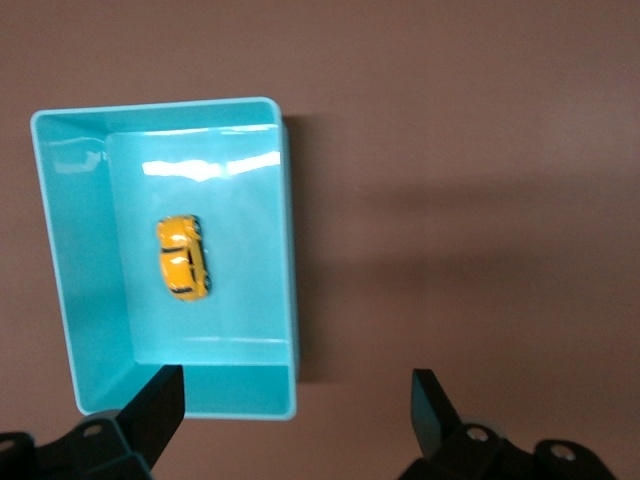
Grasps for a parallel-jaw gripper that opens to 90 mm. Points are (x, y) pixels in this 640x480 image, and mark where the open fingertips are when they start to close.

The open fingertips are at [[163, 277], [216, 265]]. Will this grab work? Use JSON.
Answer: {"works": true}

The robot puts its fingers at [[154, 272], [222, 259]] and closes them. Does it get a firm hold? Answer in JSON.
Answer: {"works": true}

